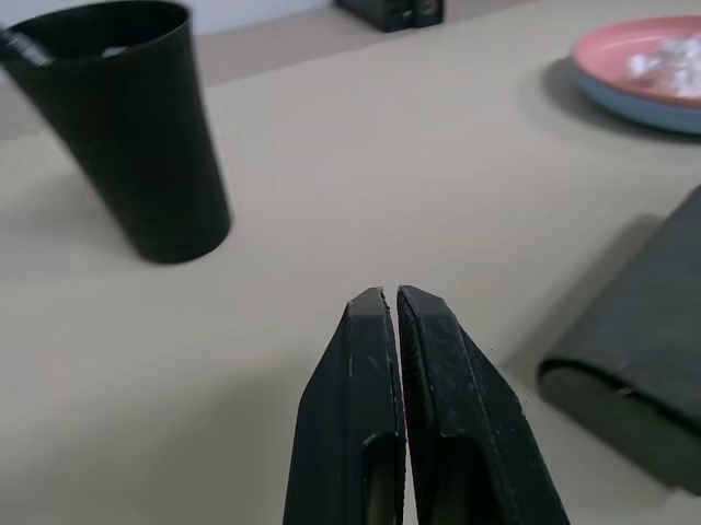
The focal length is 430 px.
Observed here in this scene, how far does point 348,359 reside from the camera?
0.230 feet

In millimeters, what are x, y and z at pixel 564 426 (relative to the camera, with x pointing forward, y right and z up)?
(166, 83, -63)

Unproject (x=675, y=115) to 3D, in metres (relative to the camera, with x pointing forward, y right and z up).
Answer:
(0.291, 0.221, 0.102)

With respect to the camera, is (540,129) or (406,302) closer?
(406,302)

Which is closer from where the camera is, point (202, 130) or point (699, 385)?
point (699, 385)

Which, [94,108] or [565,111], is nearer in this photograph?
[94,108]

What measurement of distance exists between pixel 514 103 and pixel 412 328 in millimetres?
341

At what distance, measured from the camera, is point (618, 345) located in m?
0.147

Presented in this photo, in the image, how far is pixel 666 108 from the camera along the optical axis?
0.292 metres

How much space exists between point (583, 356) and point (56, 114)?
23.2 cm

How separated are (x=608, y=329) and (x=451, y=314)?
0.342 feet

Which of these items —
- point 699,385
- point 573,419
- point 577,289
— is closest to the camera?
point 699,385

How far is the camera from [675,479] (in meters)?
0.148

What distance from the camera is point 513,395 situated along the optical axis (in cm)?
6.6

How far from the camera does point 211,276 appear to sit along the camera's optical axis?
0.801 ft

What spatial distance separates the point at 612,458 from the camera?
15.6 centimetres

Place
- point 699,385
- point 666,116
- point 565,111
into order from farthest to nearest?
point 565,111
point 666,116
point 699,385

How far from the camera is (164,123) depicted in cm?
20.3

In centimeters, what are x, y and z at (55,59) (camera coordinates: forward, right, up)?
(21.9, -15.2, 10.5)

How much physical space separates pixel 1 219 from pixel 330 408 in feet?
1.120

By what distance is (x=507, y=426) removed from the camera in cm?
6.1
